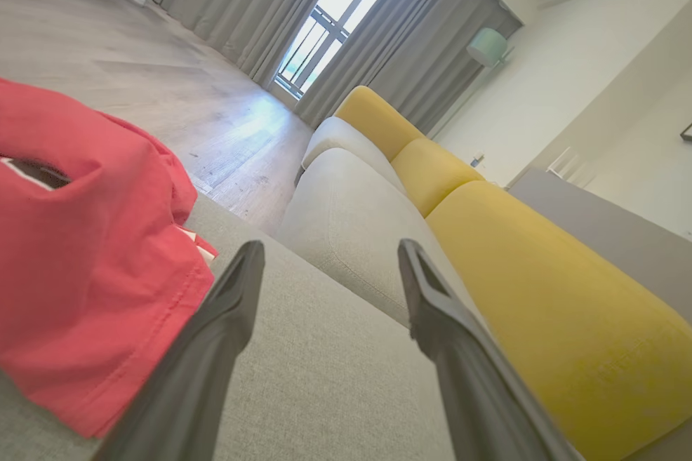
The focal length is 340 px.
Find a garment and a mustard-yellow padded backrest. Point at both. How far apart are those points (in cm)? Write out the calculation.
Garment: pixel (45, 277), depth ≈ 14.3 cm
Mustard-yellow padded backrest: pixel (610, 358), depth ≈ 68.2 cm
Difference in the image plane ≈ 74.5 cm
Depth difference = 68.2 − 14.3 = 53.9 cm
Total distance = √(difference in the image plane² + depth difference²) = √(74.5² + 53.9²) = 92.0 cm
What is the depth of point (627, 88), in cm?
166.9
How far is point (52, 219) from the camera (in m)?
0.14
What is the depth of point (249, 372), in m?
0.24
